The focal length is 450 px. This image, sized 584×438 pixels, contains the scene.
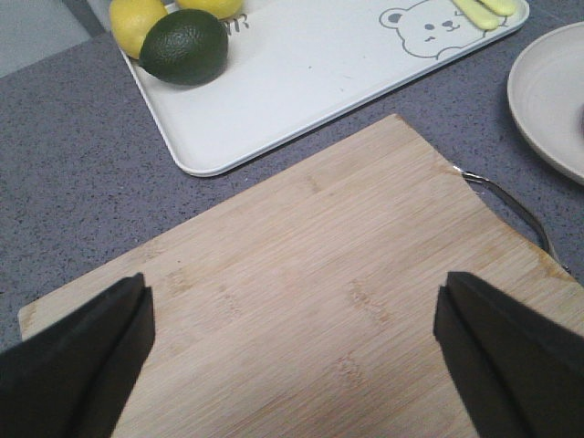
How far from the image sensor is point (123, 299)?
0.098 meters

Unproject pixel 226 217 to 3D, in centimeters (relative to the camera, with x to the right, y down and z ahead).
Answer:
(-5.1, 1.4, 34.4)

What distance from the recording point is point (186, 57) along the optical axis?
418mm

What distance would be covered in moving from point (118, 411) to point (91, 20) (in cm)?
54.5

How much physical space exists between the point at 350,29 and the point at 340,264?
0.282 metres

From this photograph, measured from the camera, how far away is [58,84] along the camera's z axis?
495mm

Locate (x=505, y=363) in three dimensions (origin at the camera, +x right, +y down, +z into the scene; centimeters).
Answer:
(4.0, 3.1, 8.5)

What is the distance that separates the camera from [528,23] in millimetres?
448

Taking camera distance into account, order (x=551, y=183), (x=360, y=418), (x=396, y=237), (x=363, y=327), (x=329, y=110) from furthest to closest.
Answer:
(x=329, y=110)
(x=551, y=183)
(x=396, y=237)
(x=363, y=327)
(x=360, y=418)

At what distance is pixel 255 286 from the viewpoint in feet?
1.010

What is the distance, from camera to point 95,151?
0.427 meters

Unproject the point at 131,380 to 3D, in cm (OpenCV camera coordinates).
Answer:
(-3.7, 4.1, 10.3)

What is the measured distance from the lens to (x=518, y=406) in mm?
81

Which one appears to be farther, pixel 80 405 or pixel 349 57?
pixel 349 57

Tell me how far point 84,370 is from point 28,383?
1.6 cm

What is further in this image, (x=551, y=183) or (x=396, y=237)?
(x=551, y=183)

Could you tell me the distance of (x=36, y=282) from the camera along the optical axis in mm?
351

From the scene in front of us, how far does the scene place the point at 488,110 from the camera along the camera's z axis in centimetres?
39.1

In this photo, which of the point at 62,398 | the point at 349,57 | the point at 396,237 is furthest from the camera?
the point at 349,57

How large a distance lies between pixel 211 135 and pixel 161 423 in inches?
9.56

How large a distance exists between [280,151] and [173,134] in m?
0.106

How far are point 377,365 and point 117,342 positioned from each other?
8.14 inches

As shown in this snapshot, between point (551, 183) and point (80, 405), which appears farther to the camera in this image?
point (551, 183)
